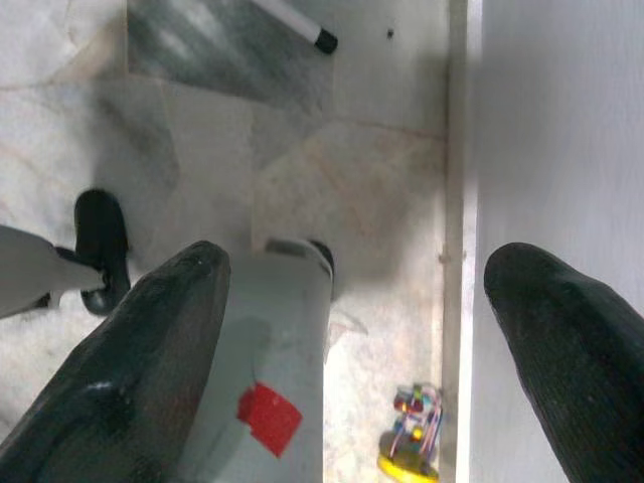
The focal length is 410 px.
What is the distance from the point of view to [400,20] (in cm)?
60.3

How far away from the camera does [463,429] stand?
0.537 metres

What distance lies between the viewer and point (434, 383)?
621 mm

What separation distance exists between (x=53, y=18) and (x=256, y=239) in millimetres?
460

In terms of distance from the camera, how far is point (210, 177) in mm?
624

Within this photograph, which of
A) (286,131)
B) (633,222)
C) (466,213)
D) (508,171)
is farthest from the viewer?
(286,131)

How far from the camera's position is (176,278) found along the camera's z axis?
76 mm

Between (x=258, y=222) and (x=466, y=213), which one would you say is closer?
(x=466, y=213)

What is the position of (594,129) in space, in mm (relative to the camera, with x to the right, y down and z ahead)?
(193, -76, 287)

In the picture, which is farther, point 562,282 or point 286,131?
point 286,131

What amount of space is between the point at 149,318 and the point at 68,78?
2.350 ft

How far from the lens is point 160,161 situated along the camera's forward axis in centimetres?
62.6

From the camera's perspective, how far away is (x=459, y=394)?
54.2 centimetres

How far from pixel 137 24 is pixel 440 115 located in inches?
18.90

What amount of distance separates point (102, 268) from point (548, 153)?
594mm

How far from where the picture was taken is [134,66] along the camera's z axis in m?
0.621

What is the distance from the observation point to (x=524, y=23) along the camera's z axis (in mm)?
394

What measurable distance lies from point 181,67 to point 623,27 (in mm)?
556

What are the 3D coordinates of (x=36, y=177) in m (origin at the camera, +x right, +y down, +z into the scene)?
(-0.448, -0.093, 0.636)

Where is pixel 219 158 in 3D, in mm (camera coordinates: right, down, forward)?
(-156, -120, 623)

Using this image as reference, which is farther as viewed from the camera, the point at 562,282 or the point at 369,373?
the point at 369,373

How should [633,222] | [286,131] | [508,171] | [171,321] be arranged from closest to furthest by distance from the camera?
1. [171,321]
2. [633,222]
3. [508,171]
4. [286,131]

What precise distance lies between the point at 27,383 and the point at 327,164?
0.594 metres
